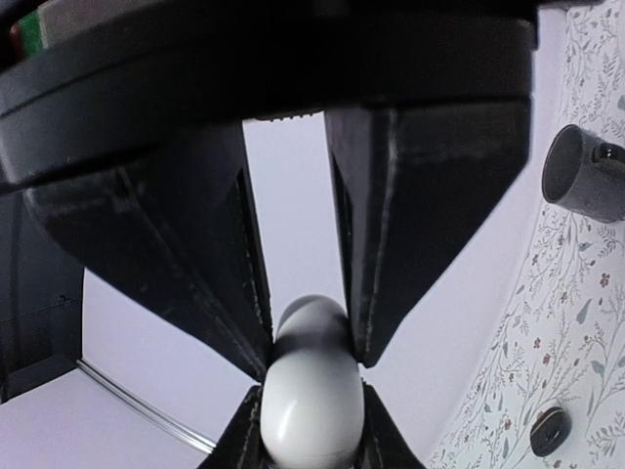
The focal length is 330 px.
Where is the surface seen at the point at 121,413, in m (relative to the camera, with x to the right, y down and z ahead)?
(-0.492, 0.481, 0.686)

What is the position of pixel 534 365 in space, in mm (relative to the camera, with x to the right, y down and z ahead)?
(294, 178, 343)

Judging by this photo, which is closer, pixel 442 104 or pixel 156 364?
pixel 442 104

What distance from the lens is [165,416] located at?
72.3 centimetres

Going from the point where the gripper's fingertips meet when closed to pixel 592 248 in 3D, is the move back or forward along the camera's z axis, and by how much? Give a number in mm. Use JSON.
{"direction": "forward", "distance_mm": 201}

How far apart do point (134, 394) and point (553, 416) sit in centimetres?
92.7

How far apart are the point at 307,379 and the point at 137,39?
0.065m

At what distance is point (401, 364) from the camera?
22.68 inches

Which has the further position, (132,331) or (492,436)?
(132,331)

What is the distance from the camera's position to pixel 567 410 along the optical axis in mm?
238

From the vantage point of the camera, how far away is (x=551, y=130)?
1.582 ft

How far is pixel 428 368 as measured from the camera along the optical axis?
0.563m

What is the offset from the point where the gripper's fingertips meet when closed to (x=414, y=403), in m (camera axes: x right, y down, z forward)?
(0.205, 0.287, 0.478)

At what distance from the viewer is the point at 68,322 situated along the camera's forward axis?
266.3 centimetres

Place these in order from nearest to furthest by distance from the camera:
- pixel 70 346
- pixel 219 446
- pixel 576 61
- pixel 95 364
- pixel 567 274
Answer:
pixel 219 446 → pixel 567 274 → pixel 576 61 → pixel 95 364 → pixel 70 346

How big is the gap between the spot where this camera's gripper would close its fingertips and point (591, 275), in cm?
37.4

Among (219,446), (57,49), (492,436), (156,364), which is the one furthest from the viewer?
(156,364)

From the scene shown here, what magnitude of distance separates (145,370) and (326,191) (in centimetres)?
63.9

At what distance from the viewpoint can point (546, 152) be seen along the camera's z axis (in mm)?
488

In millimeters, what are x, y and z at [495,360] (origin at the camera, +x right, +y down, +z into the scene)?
(309, 216, 467)

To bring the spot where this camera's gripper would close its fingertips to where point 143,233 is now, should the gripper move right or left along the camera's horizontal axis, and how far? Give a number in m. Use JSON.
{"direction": "left", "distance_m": 0.020}

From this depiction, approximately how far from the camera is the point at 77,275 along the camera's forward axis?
112.96 inches

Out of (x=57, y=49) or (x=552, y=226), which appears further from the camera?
(x=552, y=226)

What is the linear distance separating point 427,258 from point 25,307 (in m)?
3.193

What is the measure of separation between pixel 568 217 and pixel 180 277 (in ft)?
1.647

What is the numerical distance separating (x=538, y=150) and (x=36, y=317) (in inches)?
135.47

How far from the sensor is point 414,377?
0.570 metres
